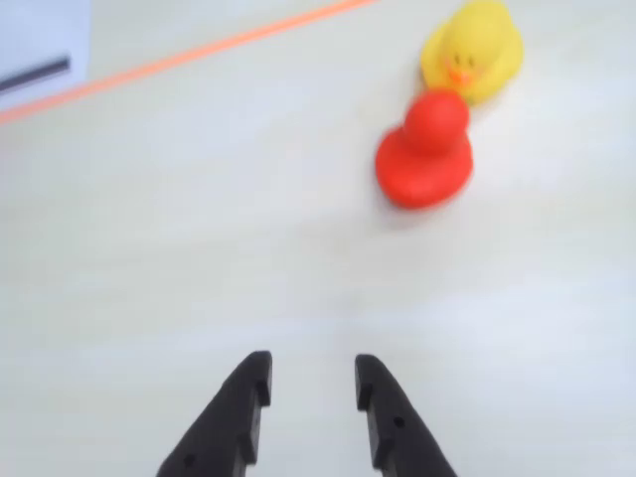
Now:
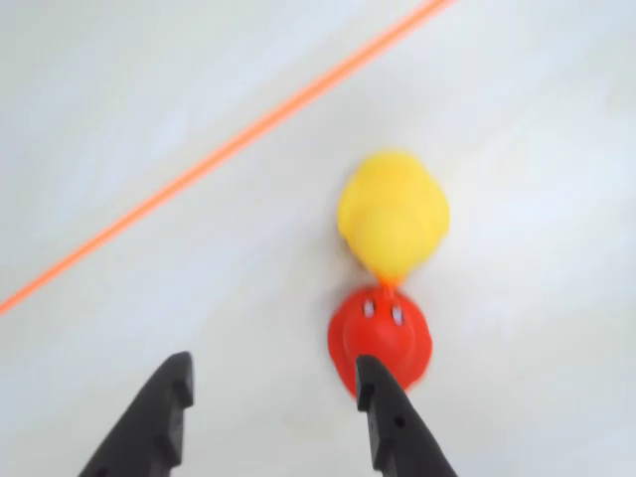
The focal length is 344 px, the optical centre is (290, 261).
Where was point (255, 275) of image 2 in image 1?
[329, 113]
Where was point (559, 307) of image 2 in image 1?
[571, 195]
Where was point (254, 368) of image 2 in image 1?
[300, 188]
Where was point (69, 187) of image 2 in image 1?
[222, 23]
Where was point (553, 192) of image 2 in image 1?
[581, 100]
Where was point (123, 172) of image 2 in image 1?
[264, 19]
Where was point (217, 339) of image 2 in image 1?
[279, 157]
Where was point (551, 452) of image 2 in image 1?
[538, 329]
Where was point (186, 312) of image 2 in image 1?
[265, 130]
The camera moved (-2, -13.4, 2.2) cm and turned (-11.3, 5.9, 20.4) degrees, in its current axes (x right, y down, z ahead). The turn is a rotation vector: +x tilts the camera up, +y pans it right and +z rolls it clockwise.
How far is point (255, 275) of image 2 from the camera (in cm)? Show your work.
In image 1: (329, 113)
Lens distortion: small
With the camera's turn undone = (329, 113) rotated by (11.3, -5.9, -20.4) degrees = (223, 26)
Shift in y = 26 - 275 = -249 px
Pixels from centre = 26 - 261 = -235 px
Depth = (focal length * move down - pixels from centre * move ahead) / shift = (344 * (-13.4) - (-235) * 2.2) / (-249) = (-4609.6 - (-517)) / (-249) = -4092.6 / (-249) = 16.4 cm
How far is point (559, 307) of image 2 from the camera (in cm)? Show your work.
In image 1: (571, 195)
Lens distortion: small
With the camera's turn undone = (571, 195) rotated by (11.3, -5.9, -20.4) degrees = (486, 38)
Shift in y = 38 - 307 = -269 px
Pixels from centre = 38 - 261 = -223 px
Depth = (focal length * move down - pixels from centre * move ahead) / shift = (344 * (-13.4) - (-223) * 2.2) / (-269) = (-4609.6 - (-490.6)) / (-269) = -4119 / (-269) = 15.3 cm
